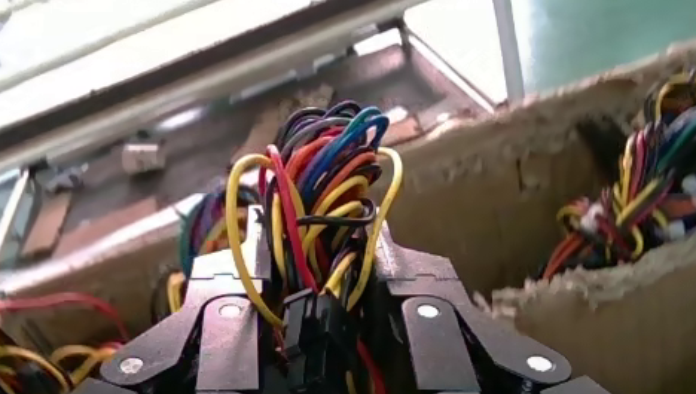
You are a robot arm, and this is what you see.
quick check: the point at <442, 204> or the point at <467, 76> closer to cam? the point at <442, 204>
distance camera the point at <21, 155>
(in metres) around 0.951 m
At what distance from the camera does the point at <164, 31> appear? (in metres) around 1.049 m
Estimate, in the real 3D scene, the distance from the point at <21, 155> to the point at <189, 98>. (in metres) around 0.275 m
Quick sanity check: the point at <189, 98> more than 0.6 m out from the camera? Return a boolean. true
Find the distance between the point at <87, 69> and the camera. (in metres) around 1.021 m
